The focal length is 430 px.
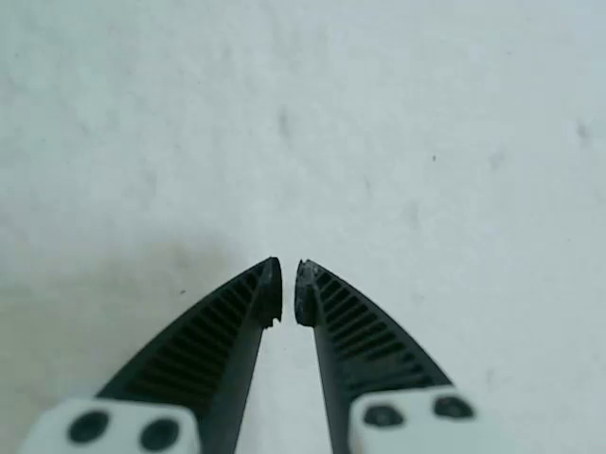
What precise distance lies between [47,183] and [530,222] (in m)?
0.192

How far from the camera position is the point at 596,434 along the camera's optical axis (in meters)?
0.189

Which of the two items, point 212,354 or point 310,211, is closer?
point 212,354

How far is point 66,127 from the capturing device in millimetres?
137

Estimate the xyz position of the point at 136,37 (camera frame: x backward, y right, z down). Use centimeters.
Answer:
(-14.8, -5.5, -6.3)

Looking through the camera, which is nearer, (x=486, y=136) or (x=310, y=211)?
(x=310, y=211)

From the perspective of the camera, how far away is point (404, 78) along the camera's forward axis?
0.183 metres

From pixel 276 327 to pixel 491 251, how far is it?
3.96 inches

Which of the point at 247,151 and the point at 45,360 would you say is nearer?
the point at 45,360

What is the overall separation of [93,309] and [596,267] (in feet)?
0.707

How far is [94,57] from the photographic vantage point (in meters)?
0.143

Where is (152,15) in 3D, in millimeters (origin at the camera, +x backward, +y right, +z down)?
(-151, -51, -72)

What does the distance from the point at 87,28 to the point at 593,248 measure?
0.760 feet

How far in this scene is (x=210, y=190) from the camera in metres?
0.149

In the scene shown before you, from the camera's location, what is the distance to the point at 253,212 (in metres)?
0.153

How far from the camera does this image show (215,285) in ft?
0.474

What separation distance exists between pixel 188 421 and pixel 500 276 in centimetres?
15.4

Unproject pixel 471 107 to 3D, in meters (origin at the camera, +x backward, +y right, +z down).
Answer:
(-0.193, 0.077, -0.050)

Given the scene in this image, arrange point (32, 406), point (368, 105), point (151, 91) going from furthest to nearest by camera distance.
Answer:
1. point (368, 105)
2. point (151, 91)
3. point (32, 406)

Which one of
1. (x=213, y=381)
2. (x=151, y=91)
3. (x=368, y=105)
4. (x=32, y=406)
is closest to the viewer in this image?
(x=213, y=381)

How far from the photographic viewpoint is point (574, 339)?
0.633ft

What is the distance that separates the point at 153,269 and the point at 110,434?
0.246 ft

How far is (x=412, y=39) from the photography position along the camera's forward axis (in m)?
0.187
